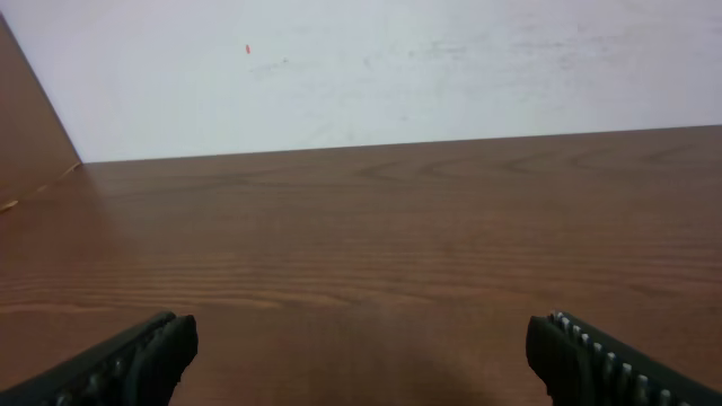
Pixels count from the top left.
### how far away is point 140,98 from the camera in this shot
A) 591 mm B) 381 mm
A

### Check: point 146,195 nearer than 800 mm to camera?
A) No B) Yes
B

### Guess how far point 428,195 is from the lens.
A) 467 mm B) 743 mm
A

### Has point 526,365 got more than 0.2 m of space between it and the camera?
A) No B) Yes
B

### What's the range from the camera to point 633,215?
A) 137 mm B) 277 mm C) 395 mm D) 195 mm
C

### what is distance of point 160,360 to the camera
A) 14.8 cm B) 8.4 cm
B

